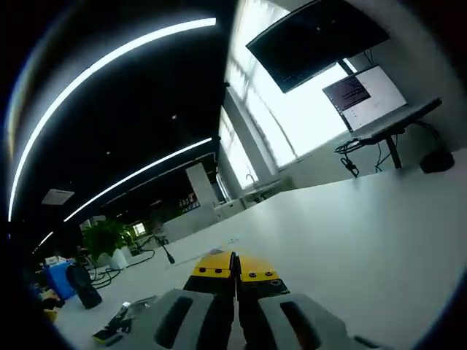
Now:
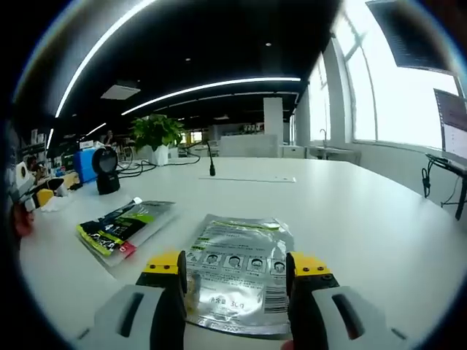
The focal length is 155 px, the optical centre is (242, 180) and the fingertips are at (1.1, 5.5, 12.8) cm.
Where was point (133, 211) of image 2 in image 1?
[130, 313]
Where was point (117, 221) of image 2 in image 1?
[123, 324]
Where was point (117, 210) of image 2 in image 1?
[115, 316]
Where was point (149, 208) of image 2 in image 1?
[142, 306]
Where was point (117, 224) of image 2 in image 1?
[124, 326]
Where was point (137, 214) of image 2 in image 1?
[136, 314]
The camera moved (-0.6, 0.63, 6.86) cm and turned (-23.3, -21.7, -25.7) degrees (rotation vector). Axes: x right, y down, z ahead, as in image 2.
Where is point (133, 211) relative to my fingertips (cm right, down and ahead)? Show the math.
Match in image 1: (130, 313)
Lens distortion: too large to triangulate
Estimated depth ≈ 19.8 cm
Right of the camera ≈ -17.3 cm
Down from the camera ≈ 5.0 cm
Offset = (right, down, depth) − fingertips = (-17.3, 5.0, 19.8) − (1.1, 5.5, 12.8) = (-18.4, -0.5, 7.0) cm
Between the fingers? no
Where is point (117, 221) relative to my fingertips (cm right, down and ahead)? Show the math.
Match in image 1: (123, 324)
Lens distortion: too large to triangulate
Estimated depth ≈ 16.6 cm
Right of the camera ≈ -18.2 cm
Down from the camera ≈ 6.0 cm
Offset = (right, down, depth) − fingertips = (-18.2, 6.0, 16.6) − (1.1, 5.5, 12.8) = (-19.3, 0.5, 3.8) cm
Between the fingers? no
